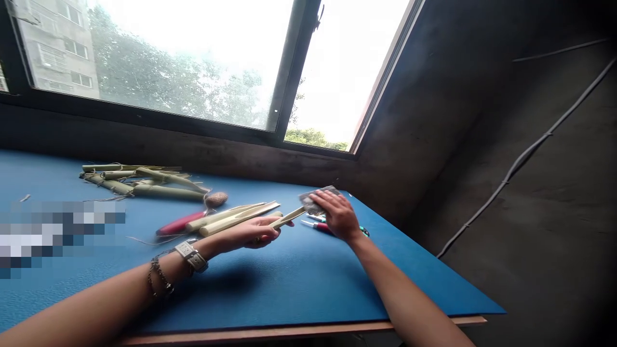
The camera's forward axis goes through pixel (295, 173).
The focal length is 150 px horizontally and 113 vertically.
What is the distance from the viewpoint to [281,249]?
0.311 m

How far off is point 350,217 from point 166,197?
0.469 meters

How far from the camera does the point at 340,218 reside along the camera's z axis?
0.297 meters

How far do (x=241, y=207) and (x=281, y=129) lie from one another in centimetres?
49.6

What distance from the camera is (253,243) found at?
239mm

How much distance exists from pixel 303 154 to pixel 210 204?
50.0 cm

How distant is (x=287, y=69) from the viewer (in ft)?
2.029

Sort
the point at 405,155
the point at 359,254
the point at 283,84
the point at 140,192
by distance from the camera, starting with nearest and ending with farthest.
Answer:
the point at 359,254, the point at 140,192, the point at 283,84, the point at 405,155

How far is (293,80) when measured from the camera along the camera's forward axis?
0.632 metres

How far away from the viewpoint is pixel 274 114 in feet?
2.278

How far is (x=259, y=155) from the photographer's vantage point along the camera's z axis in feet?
2.394

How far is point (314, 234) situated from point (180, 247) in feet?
0.896

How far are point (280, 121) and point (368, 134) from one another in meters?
0.446

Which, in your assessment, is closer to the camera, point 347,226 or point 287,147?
point 347,226

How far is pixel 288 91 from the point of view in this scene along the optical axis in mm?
650

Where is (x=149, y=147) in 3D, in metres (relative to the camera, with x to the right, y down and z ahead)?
(-0.642, -0.153, 0.664)

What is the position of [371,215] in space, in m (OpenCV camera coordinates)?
(0.278, 0.206, 0.556)

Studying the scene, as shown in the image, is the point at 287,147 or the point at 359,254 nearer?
the point at 359,254

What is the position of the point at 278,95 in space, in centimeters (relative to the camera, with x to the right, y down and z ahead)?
(-7.5, -45.1, 65.8)

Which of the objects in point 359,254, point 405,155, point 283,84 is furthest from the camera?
point 405,155

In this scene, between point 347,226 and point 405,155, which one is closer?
point 347,226

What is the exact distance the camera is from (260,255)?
28.7cm

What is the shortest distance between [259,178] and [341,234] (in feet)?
1.924
